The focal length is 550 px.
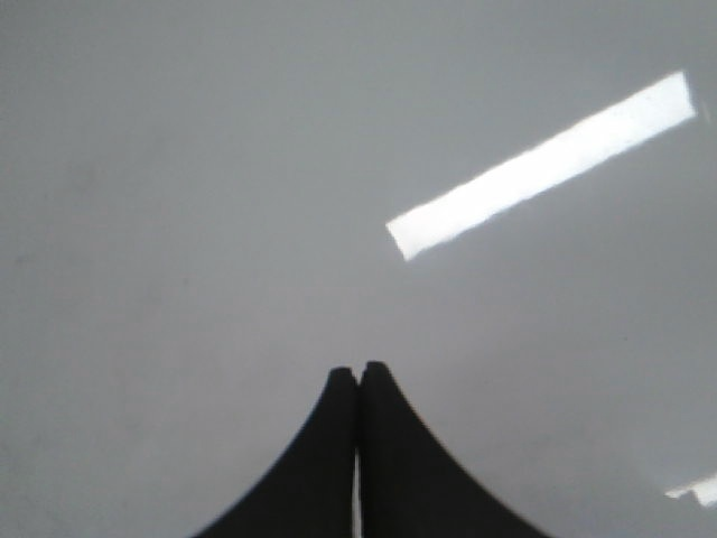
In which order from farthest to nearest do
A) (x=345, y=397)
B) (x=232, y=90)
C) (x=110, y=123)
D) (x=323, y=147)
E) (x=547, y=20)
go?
1. (x=110, y=123)
2. (x=232, y=90)
3. (x=323, y=147)
4. (x=547, y=20)
5. (x=345, y=397)

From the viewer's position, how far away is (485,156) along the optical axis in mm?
293

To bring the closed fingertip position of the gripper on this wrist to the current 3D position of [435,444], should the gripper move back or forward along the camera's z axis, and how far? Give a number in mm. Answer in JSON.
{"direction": "back", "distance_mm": 35}

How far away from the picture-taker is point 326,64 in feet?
1.156

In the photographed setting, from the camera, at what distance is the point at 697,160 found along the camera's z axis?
0.252m

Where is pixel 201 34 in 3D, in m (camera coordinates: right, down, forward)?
(-0.120, -0.165, 0.408)

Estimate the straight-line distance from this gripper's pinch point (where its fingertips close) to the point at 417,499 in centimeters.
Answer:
4.9

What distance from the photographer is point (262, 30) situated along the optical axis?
0.385m

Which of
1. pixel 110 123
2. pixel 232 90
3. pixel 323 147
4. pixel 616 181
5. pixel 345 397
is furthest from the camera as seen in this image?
pixel 110 123

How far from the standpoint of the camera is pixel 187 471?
0.312m

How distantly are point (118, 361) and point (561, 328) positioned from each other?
0.271 metres

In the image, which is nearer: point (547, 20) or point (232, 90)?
point (547, 20)

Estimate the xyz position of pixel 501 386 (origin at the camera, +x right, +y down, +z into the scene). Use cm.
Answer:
(6.5, 6.1, 25.9)

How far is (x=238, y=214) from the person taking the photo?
13.75 inches

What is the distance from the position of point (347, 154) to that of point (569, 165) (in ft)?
0.410

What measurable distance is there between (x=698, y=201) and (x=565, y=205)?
56mm

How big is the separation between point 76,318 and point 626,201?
0.350 meters

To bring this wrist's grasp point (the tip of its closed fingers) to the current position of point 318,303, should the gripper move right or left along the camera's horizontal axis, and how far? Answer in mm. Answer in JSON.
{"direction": "left", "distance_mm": 26}

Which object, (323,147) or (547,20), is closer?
(547,20)

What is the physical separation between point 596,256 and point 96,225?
1.092 feet

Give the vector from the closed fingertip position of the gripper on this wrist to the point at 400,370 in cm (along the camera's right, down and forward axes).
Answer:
(1.8, 2.6, 16.3)

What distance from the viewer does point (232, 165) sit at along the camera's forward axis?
1.186ft

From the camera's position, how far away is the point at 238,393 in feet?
1.029

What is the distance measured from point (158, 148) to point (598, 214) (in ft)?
0.968

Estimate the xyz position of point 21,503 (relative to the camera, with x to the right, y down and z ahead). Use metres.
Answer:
(-0.218, 0.158, 0.353)

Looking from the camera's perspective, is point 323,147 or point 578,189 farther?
point 323,147

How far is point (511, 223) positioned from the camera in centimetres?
27.8
